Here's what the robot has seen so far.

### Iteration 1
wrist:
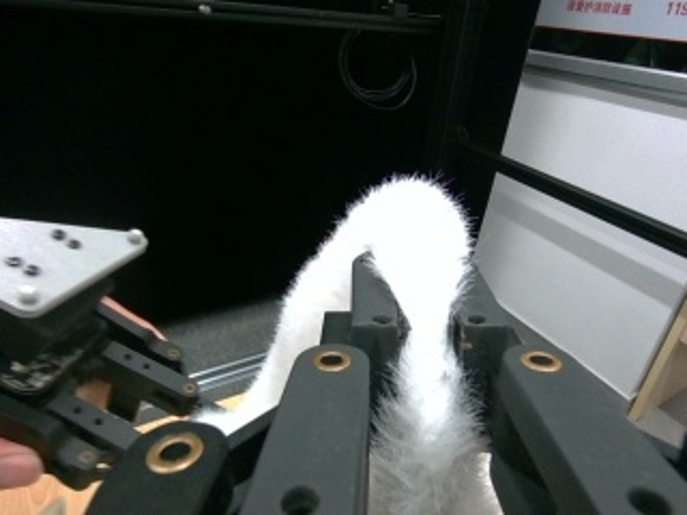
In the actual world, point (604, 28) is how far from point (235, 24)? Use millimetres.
about 956 mm

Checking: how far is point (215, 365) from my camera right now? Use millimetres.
about 1543 mm

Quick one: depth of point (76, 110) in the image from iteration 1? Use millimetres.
about 1132 mm

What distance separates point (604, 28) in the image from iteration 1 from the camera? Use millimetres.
about 1177 mm


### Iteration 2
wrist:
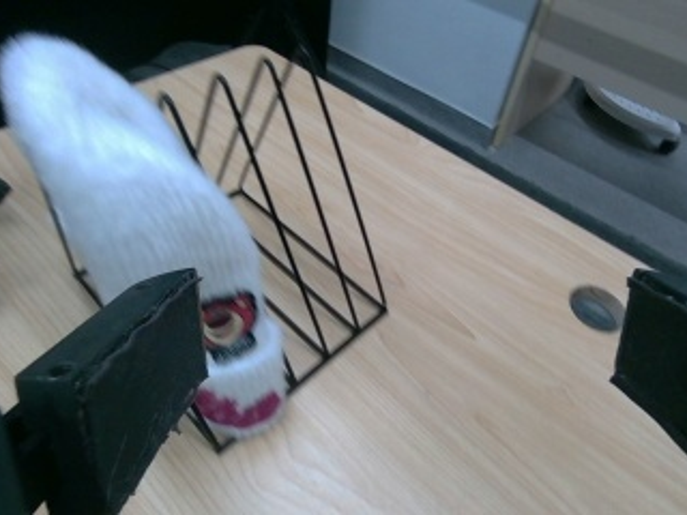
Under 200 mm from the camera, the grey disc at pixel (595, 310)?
no

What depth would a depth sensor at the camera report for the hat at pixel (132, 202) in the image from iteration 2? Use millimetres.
about 184 mm

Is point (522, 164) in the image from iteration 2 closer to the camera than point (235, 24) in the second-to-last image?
no

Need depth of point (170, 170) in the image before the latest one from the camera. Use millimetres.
about 1331 mm

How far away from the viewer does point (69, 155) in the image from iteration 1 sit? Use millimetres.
about 1181 mm

